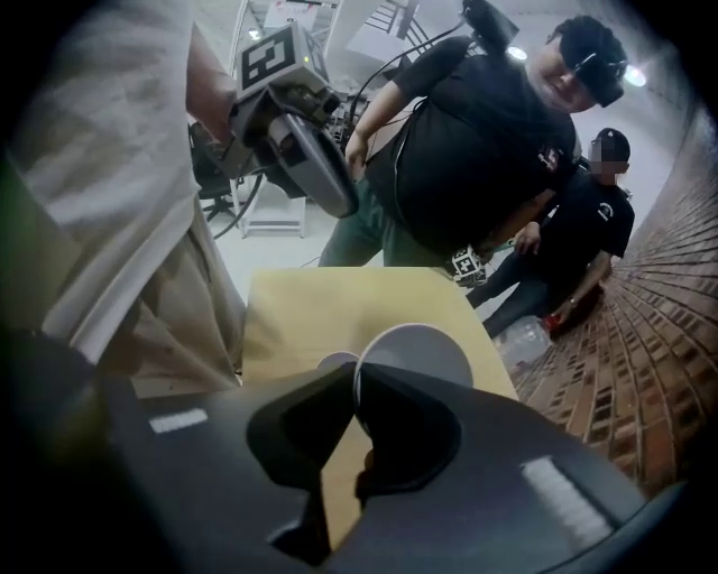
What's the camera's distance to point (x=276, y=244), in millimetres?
1501 millimetres
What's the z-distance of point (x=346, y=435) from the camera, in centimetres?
21 centimetres
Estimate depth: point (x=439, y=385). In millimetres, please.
64 millimetres
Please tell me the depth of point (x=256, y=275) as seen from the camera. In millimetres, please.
364 millimetres
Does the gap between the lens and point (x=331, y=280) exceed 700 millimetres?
no
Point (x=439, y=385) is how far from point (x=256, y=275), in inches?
16 inches
